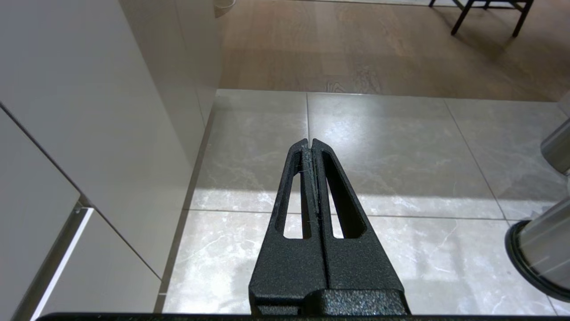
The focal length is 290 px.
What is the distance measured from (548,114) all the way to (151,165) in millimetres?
1577

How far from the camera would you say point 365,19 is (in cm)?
179.6

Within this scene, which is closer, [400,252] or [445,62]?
[400,252]

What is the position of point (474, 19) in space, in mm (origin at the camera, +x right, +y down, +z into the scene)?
(1214, -935, 1854)

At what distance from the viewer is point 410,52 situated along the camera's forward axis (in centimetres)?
155.5

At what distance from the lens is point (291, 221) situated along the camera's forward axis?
83.3 cm

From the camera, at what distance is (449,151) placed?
1.088 metres

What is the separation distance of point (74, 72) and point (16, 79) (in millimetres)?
80

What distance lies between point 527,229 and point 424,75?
0.867 metres

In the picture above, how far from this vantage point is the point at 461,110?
1.250m

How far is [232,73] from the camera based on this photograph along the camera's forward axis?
136.0 centimetres

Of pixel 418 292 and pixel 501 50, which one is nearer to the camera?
pixel 418 292

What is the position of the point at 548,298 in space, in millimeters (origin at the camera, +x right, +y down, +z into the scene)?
(687, 348, 756)

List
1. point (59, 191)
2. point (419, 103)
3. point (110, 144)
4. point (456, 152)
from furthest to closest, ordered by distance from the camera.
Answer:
point (419, 103), point (456, 152), point (110, 144), point (59, 191)

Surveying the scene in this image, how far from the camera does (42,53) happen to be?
30.2cm

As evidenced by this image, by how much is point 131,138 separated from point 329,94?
948 millimetres

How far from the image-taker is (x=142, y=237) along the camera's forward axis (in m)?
0.551

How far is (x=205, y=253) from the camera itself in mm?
795

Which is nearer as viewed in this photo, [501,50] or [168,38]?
[168,38]

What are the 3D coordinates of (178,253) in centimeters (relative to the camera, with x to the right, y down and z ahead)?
(-29.3, 24.2, 79.4)

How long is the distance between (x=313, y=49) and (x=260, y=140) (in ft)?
2.379

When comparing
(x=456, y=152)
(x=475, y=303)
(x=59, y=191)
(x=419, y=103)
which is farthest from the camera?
(x=419, y=103)

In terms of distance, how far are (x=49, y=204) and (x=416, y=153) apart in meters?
1.065
